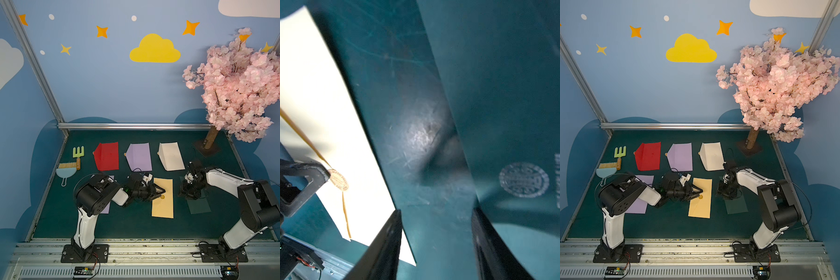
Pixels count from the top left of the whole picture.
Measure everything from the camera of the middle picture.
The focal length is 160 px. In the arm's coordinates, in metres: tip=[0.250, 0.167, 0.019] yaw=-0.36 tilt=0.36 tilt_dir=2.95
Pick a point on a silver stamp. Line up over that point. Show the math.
Silver stamp: at (523, 179)
Spot straight below the gripper: (441, 202)
Error right in the picture ≈ 0.041 m
Error up in the picture ≈ 0.037 m
Picture right, in the arm's axes = (cos(yaw), sin(yaw)) = (cos(-0.36), sin(-0.36)) = (0.936, -0.352)
Picture up, in the arm's axes = (-sin(yaw), cos(yaw)) = (0.352, 0.936)
Move = error right · picture right + error up · picture up = 0.041 · (0.936, -0.352) + 0.037 · (0.352, 0.936) = (0.051, 0.020) m
Goal = tip + move = (0.250, 0.167) + (0.051, 0.020) = (0.301, 0.187) m
Distance to move = √(0.051² + 0.020²) = 0.055 m
Lined up before moving (within 0.02 m)? 0.055 ≥ 0.02, so no
